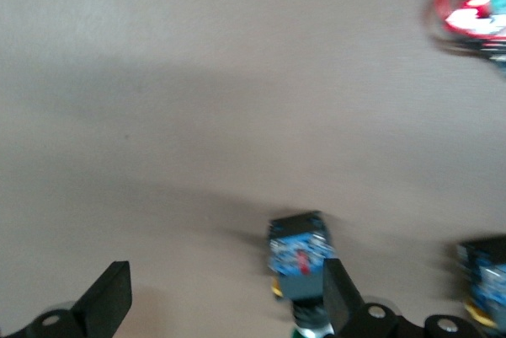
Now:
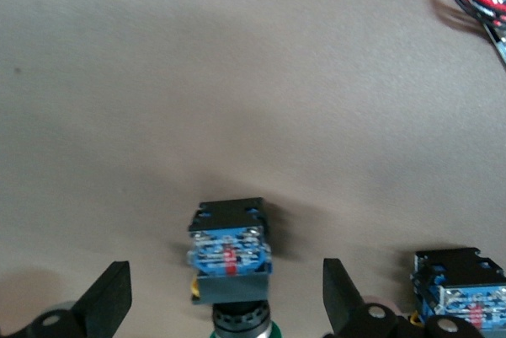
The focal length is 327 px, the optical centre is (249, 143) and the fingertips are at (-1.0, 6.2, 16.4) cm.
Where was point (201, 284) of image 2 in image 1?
[281, 284]
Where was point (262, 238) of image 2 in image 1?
[326, 241]
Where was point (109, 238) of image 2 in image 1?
[201, 256]
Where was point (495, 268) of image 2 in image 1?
out of view
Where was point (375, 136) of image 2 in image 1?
[406, 149]
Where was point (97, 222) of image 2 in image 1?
[191, 245]
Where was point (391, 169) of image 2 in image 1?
[425, 174]
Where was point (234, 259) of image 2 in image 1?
[306, 261]
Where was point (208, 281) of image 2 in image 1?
[286, 282]
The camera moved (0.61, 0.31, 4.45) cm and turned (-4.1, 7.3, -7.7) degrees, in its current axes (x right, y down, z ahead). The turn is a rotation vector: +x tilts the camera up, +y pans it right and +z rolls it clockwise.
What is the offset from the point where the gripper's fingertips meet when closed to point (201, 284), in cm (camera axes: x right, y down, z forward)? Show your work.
Same point in image 1: (281, 284)
Lens distortion: small
With the camera's turn undone = (281, 284) rotated by (4.1, -7.3, 7.7) degrees = (222, 257)
Disparity in y = 257 - 284 = -27 px
Pixels from centre = 257 - 143 = 114 px
Depth = (focal length * move down - pixels from centre * move ahead) / disparity = (327 * 0.31 - 114 * 4.45) / (-27) = (101.37 - 507.3) / (-27) = -405.93 / (-27) = 15.0 cm
Right of the camera = (x - centre x) * depth / focal length = (201 - 249) * 15.0 / 327 = -2.2 cm
Down from the camera = (y - centre y) * depth / focal length = (284 - 143) * 15.0 / 327 = 6.5 cm
Offset = (right, down, depth) - fingertips = (-2.2, 6.5, 15.0) - (-1.0, 6.2, 16.4) = (-1.2, 0.3, -1.4) cm
Between the fingers? yes
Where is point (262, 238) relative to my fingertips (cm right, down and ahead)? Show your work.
Same point in image 1: (326, 241)
Lens distortion: small
With the camera's turn undone = (326, 241) rotated by (4.1, -7.3, 7.7) degrees = (270, 221)
Disparity in y = 221 - 238 = -17 px
Pixels from centre = 221 - 143 = 78 px
Depth = (focal length * move down - pixels from centre * move ahead) / disparity = (327 * 0.31 - 78 * 4.45) / (-17) = (101.37 - 347.1) / (-17) = -245.73 / (-17) = 14.5 cm
Right of the camera = (x - centre x) * depth / focal length = (262 - 249) * 14.5 / 327 = 0.6 cm
Down from the camera = (y - centre y) * depth / focal length = (238 - 143) * 14.5 / 327 = 4.2 cm
Offset = (right, down, depth) - fingertips = (0.6, 4.2, 14.5) - (-1.0, 6.2, 16.4) = (1.6, -2.0, -1.9) cm
Between the fingers? no
